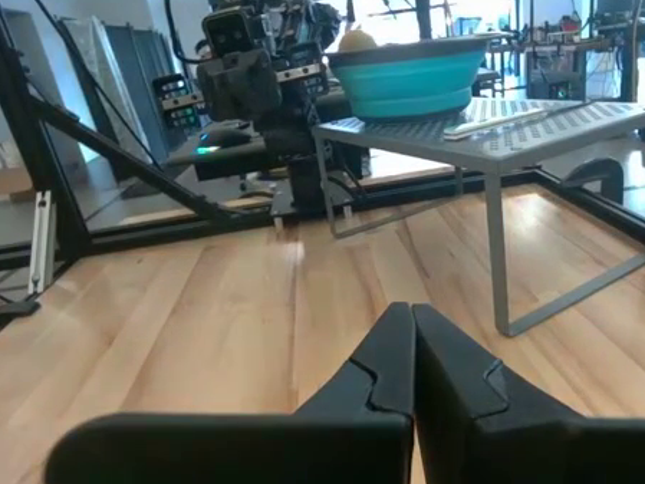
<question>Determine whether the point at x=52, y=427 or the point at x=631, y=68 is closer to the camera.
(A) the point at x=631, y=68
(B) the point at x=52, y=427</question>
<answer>B</answer>
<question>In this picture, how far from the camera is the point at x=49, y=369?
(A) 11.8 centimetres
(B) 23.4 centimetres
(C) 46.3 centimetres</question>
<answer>C</answer>
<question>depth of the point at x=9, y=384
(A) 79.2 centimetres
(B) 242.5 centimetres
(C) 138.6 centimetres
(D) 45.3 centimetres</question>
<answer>D</answer>
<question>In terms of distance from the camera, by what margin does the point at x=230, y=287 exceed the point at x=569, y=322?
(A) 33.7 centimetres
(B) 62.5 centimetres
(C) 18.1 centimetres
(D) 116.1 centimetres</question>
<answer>C</answer>
